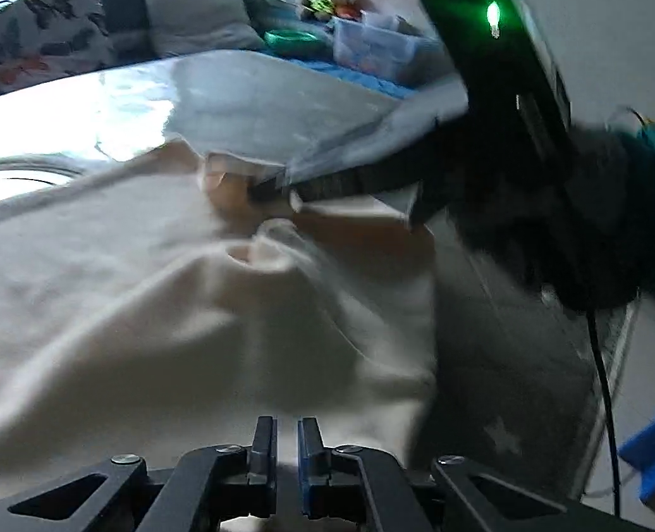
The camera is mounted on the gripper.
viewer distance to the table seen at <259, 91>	0.56 metres.
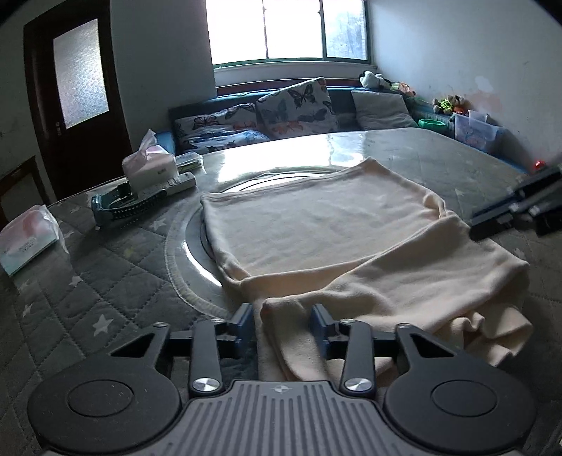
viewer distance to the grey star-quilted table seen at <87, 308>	0.20 metres.
